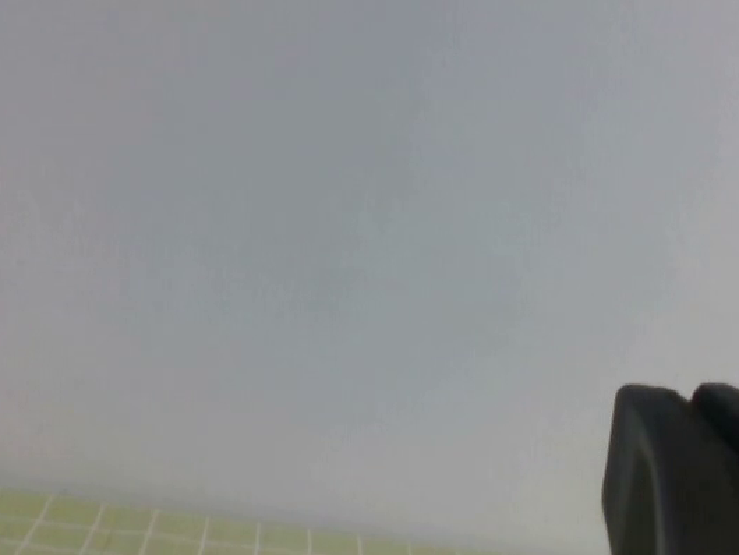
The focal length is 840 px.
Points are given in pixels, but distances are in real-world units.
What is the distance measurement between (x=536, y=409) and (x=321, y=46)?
385 mm

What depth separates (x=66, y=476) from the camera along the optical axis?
0.779 metres

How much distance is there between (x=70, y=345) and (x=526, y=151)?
0.430 metres

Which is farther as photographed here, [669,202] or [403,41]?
[669,202]

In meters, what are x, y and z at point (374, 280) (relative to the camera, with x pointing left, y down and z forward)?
(-0.004, 0.003, 0.747)

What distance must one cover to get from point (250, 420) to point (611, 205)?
1.237 ft

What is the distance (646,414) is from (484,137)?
62.8cm

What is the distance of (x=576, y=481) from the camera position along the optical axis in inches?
32.29

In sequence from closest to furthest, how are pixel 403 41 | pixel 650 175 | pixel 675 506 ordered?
pixel 675 506 → pixel 403 41 → pixel 650 175

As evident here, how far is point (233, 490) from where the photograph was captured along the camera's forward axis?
79.7 cm

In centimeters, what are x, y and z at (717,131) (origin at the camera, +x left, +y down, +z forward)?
(-29.6, -12.4, 72.9)

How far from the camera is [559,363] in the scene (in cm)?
78.7

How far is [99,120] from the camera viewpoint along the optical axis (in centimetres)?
68.4

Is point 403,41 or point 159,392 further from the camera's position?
point 159,392

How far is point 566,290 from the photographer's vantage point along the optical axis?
76.6 centimetres

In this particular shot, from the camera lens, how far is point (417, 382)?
0.782 metres

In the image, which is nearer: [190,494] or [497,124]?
[497,124]

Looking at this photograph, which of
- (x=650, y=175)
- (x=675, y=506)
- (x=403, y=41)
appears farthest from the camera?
(x=650, y=175)

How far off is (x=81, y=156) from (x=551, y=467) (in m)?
0.512

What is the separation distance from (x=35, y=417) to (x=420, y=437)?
0.350m

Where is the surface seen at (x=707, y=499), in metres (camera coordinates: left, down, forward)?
(-0.032, 0.021, 0.082)

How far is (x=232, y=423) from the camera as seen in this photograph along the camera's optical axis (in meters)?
0.778

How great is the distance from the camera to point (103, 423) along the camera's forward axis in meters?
0.767
